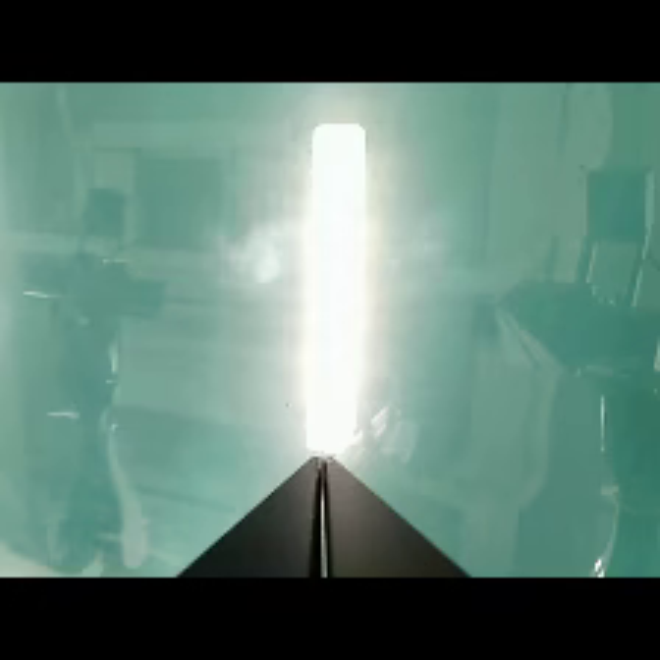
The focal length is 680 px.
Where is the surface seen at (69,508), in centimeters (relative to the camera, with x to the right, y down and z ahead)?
(-12.8, 8.4, 39.9)

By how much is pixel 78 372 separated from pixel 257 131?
165 mm

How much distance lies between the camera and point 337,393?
0.316m

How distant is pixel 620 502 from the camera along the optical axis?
279 millimetres

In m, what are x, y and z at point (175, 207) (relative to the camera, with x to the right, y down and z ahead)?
(-0.054, -0.077, 0.326)

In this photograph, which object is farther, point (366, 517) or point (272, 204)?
point (272, 204)

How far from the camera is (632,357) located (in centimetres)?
26.4

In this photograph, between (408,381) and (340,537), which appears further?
(408,381)

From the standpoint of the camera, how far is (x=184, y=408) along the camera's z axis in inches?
13.82

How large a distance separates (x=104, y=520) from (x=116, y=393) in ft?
0.261

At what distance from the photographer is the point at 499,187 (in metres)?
0.268

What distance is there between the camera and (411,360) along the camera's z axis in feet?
0.980

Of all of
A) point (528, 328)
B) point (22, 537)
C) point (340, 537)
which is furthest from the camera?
point (22, 537)

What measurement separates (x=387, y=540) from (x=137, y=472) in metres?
0.276

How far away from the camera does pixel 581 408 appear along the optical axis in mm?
276

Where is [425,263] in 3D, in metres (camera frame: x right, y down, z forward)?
(0.059, -0.044, 0.286)

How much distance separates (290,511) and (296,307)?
0.624 feet

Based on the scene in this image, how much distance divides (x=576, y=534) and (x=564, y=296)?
103 millimetres

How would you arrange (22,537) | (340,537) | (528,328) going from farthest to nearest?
(22,537), (528,328), (340,537)

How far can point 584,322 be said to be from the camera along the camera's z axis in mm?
268

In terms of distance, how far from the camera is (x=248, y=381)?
0.333m

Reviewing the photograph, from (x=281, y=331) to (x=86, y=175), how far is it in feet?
0.420

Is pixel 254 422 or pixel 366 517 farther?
pixel 254 422
